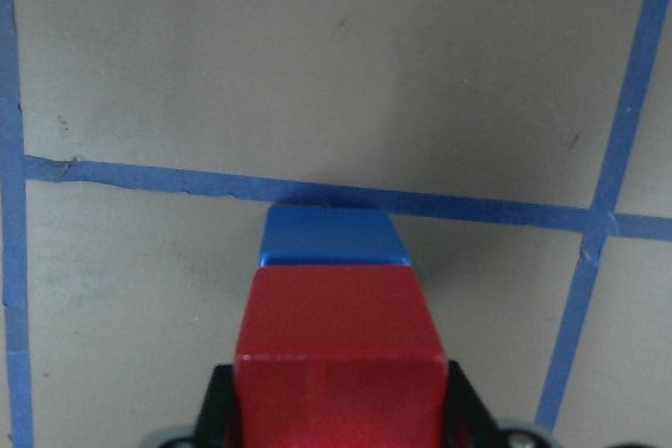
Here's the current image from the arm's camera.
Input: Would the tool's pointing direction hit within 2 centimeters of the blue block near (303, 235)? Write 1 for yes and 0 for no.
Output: 0
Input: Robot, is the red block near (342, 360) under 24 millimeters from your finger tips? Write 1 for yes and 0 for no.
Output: 0
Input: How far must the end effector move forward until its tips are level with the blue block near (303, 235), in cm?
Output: 3.6
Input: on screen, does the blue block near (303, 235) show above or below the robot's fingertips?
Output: above
